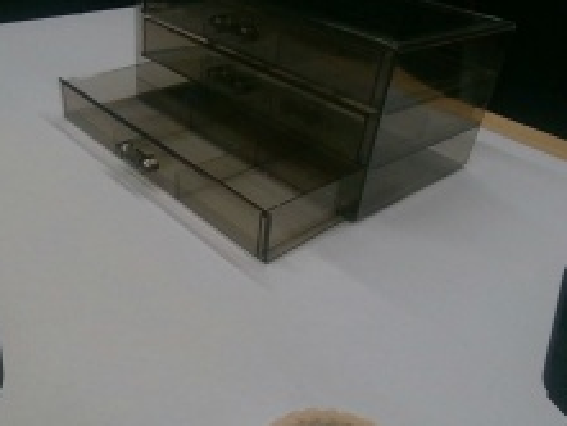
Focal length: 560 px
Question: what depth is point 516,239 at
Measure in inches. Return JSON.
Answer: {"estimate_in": 14.0}

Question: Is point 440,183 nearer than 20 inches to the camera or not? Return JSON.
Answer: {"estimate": true}

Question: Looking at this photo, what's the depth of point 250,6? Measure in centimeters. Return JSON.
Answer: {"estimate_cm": 35.1}

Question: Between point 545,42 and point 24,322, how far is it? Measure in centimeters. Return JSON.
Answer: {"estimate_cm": 202.6}

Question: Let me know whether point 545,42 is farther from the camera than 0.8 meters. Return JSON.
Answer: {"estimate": true}

